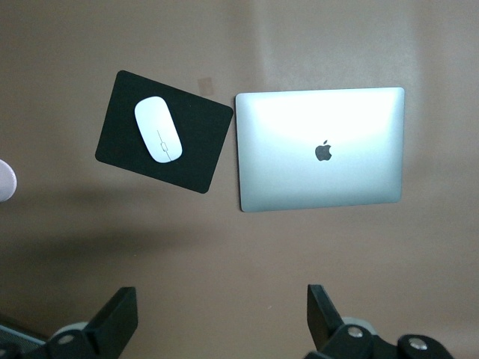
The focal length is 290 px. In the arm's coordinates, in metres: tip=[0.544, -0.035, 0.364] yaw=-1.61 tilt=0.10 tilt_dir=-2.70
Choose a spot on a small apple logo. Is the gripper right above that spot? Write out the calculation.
Small apple logo: pixel (323, 155)
Going straight down, the gripper lands at: (226, 181)
Offset right in the image: about 0.175 m
Offset up in the image: about 0.045 m
Image right, in the arm's axes = (cos(yaw), sin(yaw)) = (cos(-1.61), sin(-1.61)) = (-0.039, -0.999)
Image up, in the arm's axes = (-sin(yaw), cos(yaw)) = (0.999, -0.039)
Move = offset right * image right + offset up * image up = 0.175 * (-0.039, -0.999) + 0.045 * (0.999, -0.039) = (0.038, -0.177) m
Goal = tip + move = (0.544, -0.035) + (0.038, -0.177) = (0.582, -0.212) m
Distance to move = sqrt(0.038^2 + (-0.177)^2) = 0.181 m
Lined up (within 0.02 m)? 0.181 >= 0.02, so no
